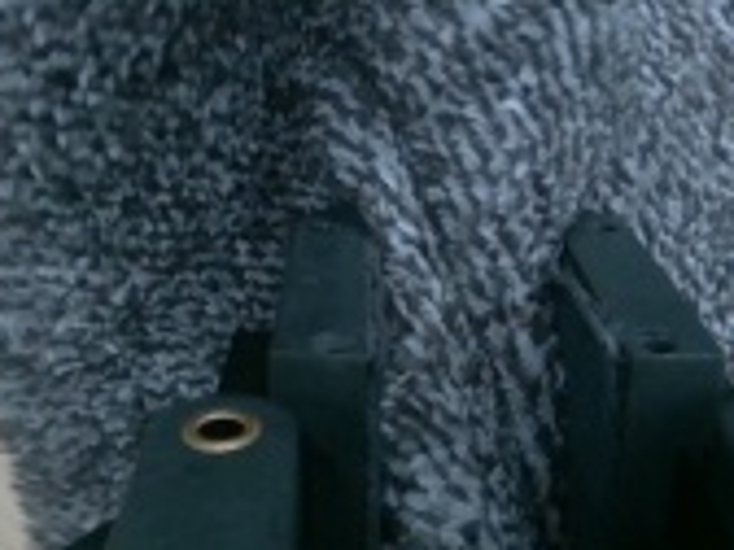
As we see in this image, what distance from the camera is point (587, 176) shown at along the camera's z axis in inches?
3.81

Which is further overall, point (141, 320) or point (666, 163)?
point (666, 163)

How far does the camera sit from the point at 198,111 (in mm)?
90

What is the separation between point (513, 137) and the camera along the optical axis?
0.298ft

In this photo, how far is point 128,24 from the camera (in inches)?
3.21

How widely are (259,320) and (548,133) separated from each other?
0.112 ft

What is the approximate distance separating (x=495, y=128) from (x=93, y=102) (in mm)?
38

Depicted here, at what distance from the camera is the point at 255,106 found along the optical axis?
9.2cm

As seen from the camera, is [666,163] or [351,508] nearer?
[351,508]

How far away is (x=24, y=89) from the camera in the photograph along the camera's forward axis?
0.08 meters

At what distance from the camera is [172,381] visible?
9.6 cm

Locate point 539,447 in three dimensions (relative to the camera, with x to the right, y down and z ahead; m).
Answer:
(0.016, 0.016, 0.088)

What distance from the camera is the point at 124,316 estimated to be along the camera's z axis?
0.313 ft

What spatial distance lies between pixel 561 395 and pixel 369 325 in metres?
0.02

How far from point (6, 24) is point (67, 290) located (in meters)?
0.03

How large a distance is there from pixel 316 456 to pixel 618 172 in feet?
0.17

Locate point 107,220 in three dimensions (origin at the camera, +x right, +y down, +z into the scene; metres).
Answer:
(-0.025, -0.005, 0.092)

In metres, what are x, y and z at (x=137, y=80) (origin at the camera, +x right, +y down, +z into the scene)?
(-0.021, -0.018, 0.086)

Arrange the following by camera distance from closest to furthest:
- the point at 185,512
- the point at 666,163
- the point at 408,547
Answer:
1. the point at 185,512
2. the point at 408,547
3. the point at 666,163

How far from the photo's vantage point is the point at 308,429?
7.5 cm

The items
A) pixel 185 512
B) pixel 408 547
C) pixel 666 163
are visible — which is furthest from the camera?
pixel 666 163
